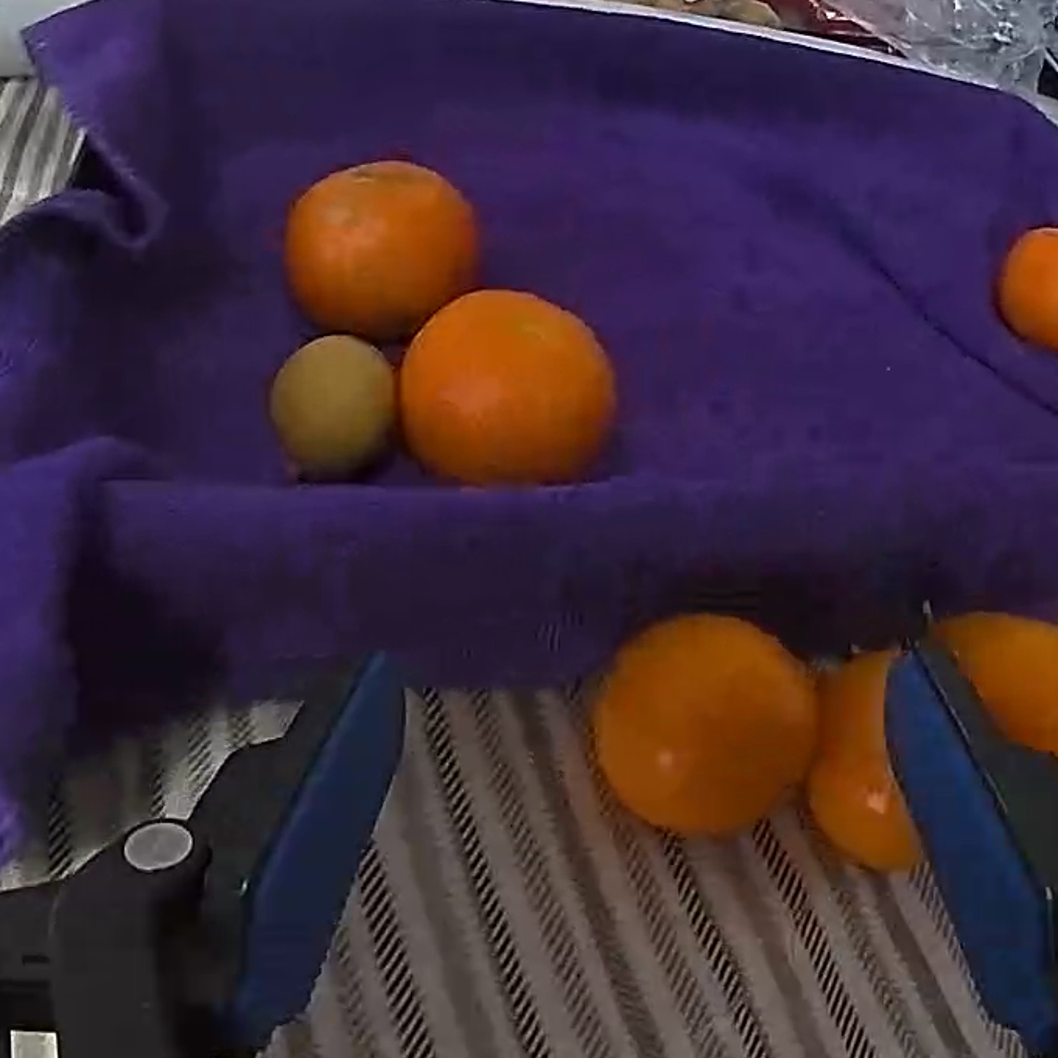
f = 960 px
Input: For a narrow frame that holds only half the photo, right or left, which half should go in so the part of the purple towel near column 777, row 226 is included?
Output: right
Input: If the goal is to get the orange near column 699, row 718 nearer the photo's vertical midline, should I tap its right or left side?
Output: right
